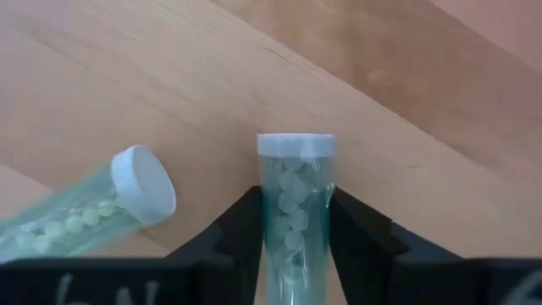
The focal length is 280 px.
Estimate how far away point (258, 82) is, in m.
0.103
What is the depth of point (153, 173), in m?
0.094
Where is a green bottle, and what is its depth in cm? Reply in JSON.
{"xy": [80, 215], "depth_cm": 8.8}
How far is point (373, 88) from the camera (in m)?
0.105
